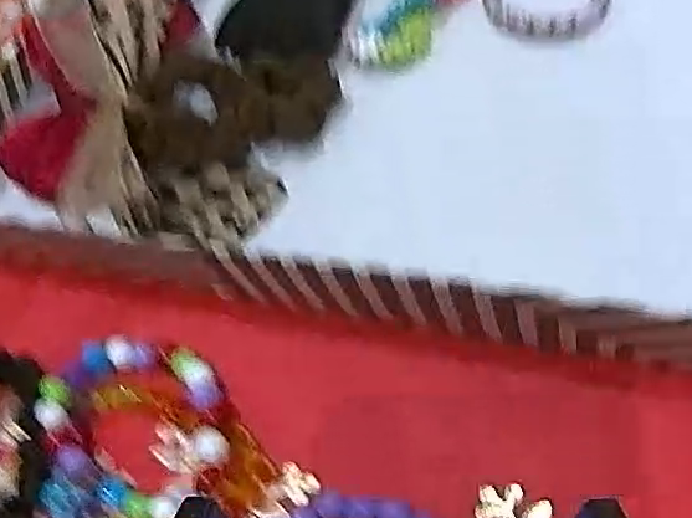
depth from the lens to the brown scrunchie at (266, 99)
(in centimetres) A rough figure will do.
27
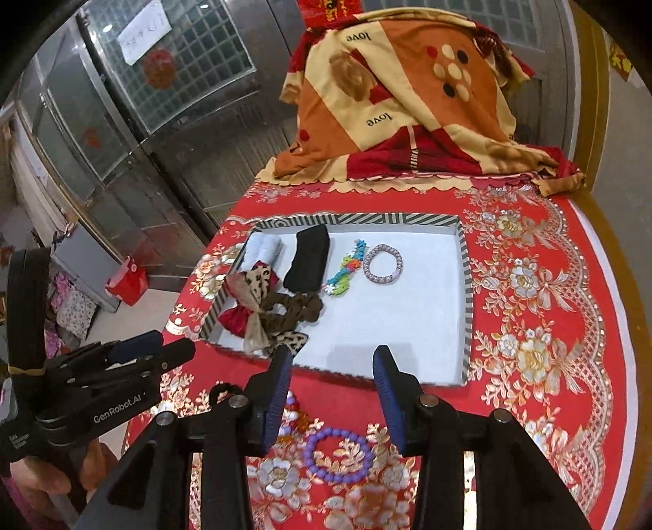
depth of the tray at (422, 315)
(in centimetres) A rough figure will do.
28
